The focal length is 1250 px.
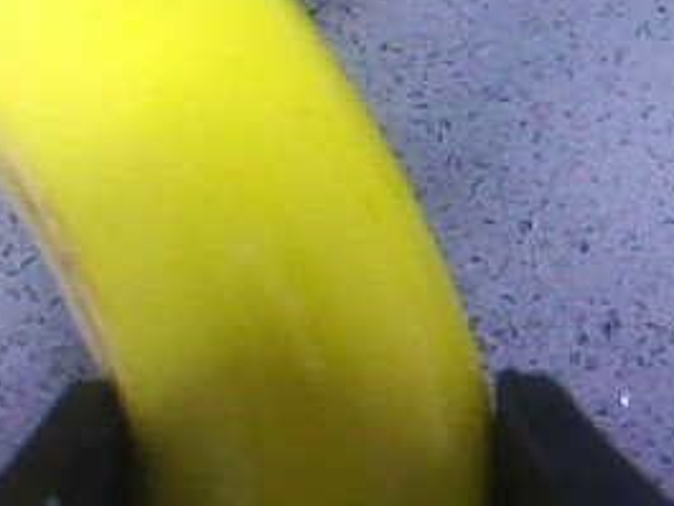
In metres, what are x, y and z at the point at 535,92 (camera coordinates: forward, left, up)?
(0.275, -0.044, 0.035)

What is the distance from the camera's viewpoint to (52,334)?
9.88 inches

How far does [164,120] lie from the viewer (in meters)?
0.094

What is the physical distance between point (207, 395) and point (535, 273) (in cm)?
17.1

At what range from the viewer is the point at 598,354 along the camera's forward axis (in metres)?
0.254

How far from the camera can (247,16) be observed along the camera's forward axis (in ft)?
0.322

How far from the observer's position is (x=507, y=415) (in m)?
0.106

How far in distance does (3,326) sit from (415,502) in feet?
0.556

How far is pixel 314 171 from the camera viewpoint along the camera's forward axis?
0.320 ft

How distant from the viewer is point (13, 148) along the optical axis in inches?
3.79

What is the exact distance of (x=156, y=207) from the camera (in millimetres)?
95

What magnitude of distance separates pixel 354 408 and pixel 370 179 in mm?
18

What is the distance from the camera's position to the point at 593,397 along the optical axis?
25.1cm

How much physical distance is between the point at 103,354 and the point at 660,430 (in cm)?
17.1

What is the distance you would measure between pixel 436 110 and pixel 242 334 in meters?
0.183

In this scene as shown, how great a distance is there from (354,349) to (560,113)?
0.187 m

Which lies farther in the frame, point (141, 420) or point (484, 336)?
point (484, 336)

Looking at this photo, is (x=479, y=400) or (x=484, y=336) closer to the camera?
(x=479, y=400)

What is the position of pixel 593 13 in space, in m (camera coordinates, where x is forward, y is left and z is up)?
(0.283, -0.058, 0.054)

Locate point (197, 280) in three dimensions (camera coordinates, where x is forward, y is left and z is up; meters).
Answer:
(0.096, 0.011, -0.002)
